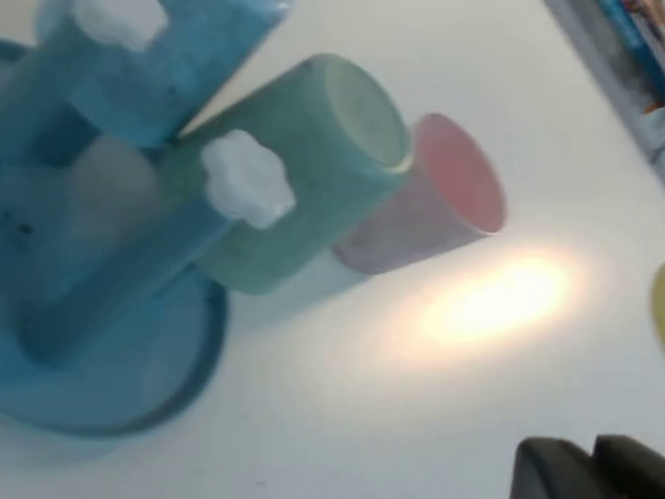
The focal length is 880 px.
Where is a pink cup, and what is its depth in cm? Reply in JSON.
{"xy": [447, 205], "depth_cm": 40.7}
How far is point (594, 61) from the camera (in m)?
0.84
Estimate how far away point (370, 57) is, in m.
0.56
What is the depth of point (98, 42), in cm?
25.6
